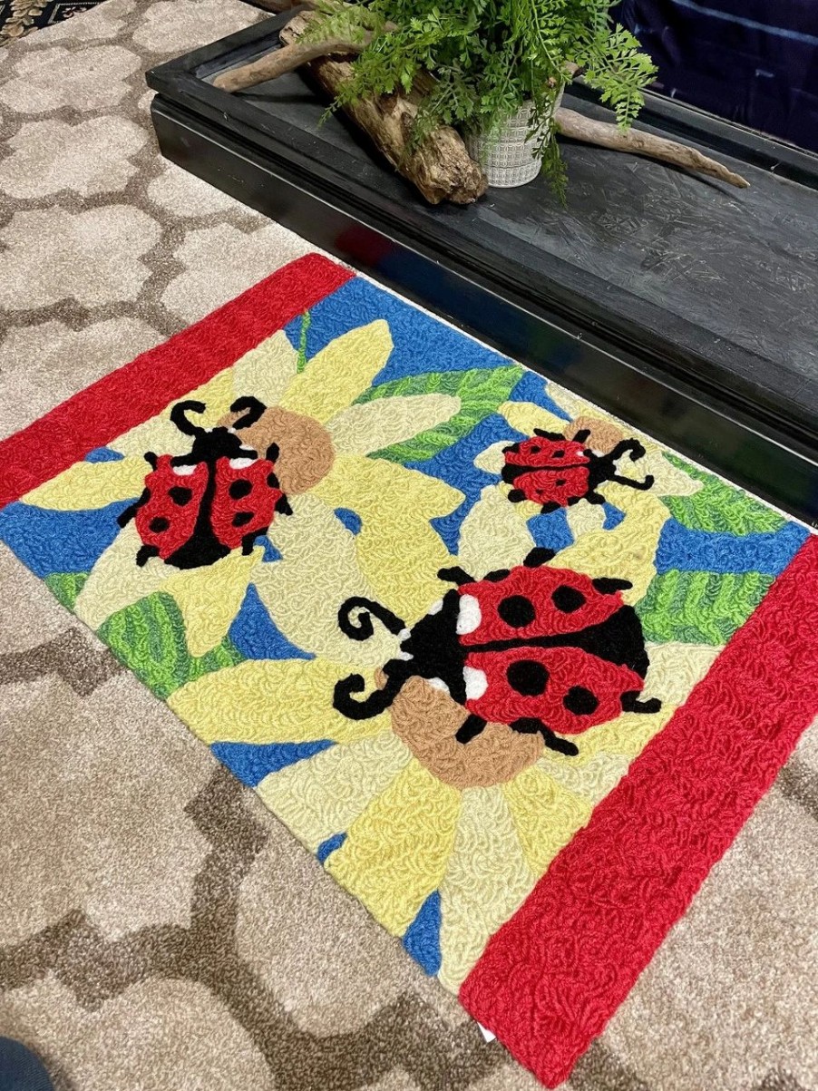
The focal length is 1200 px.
* **camera range to the white woven planter:** 6.1 ft
* **camera range to the point at [805, 549]:** 5.2 ft
* **camera range to the driftwood branch at pixel [445, 144]:** 5.9 ft
* **camera range to the point at [115, 250]:** 6.8 ft
* **camera range to the point at [298, 409]:** 5.9 ft
